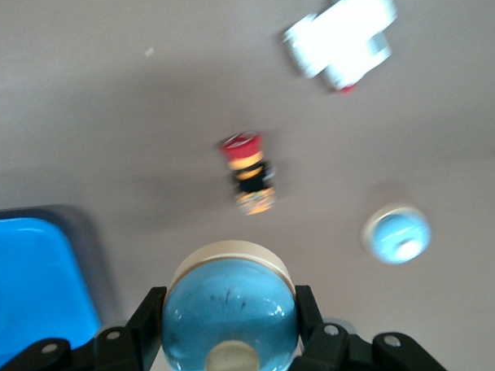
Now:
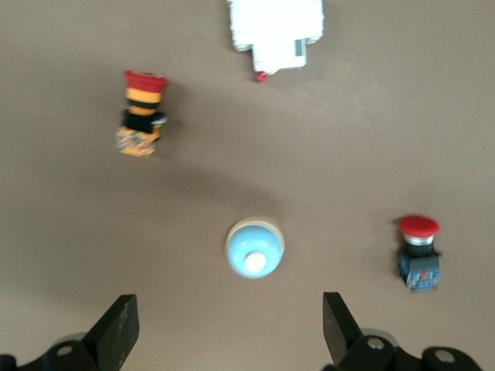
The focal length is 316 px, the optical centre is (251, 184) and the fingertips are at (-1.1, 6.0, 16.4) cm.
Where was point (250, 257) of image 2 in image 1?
[403, 246]
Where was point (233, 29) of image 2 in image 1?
[305, 62]
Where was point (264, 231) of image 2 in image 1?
[400, 219]
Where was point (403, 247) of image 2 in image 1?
out of view
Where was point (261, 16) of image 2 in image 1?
[327, 36]
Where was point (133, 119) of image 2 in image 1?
[248, 183]
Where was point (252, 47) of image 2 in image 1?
[326, 66]
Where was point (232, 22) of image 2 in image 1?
[301, 56]
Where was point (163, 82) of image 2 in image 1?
[258, 140]
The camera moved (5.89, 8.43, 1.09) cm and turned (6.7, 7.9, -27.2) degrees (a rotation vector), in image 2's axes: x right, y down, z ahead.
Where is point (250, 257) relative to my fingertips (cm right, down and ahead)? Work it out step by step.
Same point in image 1: (403, 246)
Lens distortion: small
With the camera's turn undone = (403, 246) rotated by (-6.7, -7.9, 27.2) degrees = (306, 333)
Disparity in y = 333 − 257 = 76 px
Pixels from centre = 333 − 184 = 149 px
Depth = (focal length × move down − pixels from centre × move ahead) / disparity = (316 × 8.43 − 149 × 1.09) / 76 = (2663.88 − 162.41) / 76 = 2501.47 / 76 = 32.9 cm
Right of the camera = (x − centre x) × depth / focal length = (250 − 251) × 32.9 / 316 = -0.1 cm
Down from the camera = (y − centre y) × depth / focal length = (257 − 184) × 32.9 / 316 = 7.6 cm
From the fingertips = (right, down, depth) − fingertips = (-0.1, 7.6, 32.9) − (-1.1, 6.0, 16.4) = (1.0, 1.6, 16.5) cm
Would the fingertips close on that exact spot? no
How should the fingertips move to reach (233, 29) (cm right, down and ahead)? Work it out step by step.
Same point in image 1: (305, 62)
Lens distortion: small
With the camera's turn undone = (305, 62) rotated by (-6.7, -7.9, 27.2) degrees = (300, 130)
Disparity in y = 130 − 29 = 101 px
Pixels from centre = 130 − 184 = -54 px
Depth = (focal length × move down − pixels from centre × move ahead) / disparity = (316 × 8.43 − (-54) × 1.09) / 101 = (2663.88 − (-58.86)) / 101 = 2722.74 / 101 = 27.0 cm
Right of the camera = (x − centre x) × depth / focal length = (233 − 251) × 27.0 / 316 = -1.5 cm
Down from the camera = (y − centre y) × depth / focal length = (29 − 184) × 27.0 / 316 = -13.2 cm
From the fingertips = (right, down, depth) − fingertips = (-1.5, -13.2, 27.0) − (-1.1, 6.0, 16.4) = (-0.4, -19.2, 10.6) cm
Would the fingertips close on that exact spot? no
